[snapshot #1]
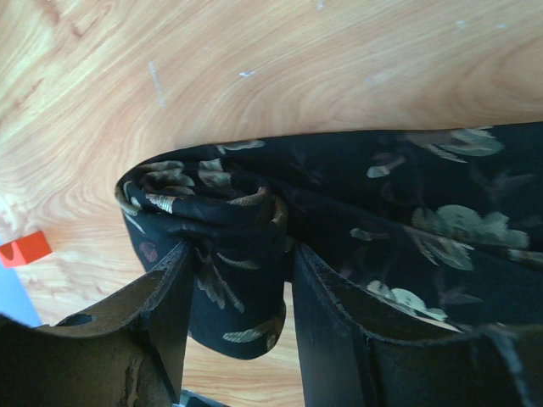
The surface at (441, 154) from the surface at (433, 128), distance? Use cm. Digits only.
1.1
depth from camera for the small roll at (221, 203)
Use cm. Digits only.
12.5
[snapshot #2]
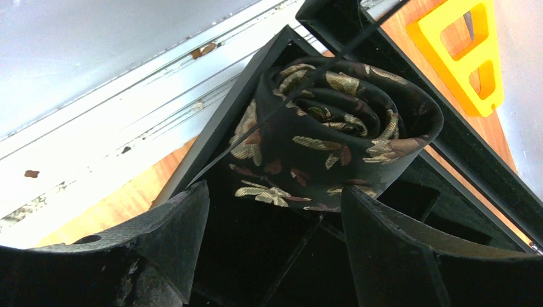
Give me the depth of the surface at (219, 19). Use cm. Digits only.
25.6
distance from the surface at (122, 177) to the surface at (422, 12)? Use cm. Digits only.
30.9
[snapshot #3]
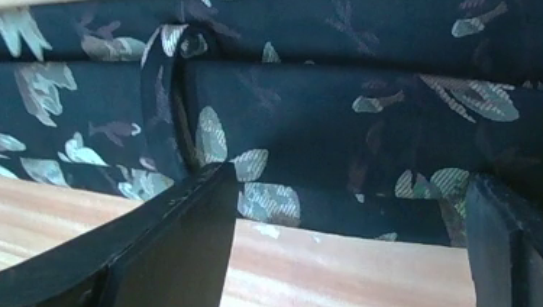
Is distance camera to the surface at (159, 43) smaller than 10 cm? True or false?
False.
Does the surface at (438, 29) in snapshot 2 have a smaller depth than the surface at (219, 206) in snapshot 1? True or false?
False.
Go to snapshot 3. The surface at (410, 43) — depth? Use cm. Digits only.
14.1
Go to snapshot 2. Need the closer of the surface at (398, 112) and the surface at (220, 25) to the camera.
surface at (398, 112)
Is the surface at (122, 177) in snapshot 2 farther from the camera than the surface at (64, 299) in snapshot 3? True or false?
True.
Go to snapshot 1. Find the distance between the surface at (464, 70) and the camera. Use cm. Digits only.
10.6
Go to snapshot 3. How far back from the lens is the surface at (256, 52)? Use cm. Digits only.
16.5
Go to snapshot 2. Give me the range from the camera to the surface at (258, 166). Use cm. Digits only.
14.7
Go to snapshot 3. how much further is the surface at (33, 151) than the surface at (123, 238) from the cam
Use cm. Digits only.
10.8
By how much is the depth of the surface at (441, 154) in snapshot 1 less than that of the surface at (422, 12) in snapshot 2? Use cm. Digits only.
15.5
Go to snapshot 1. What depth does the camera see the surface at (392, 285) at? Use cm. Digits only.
13.1
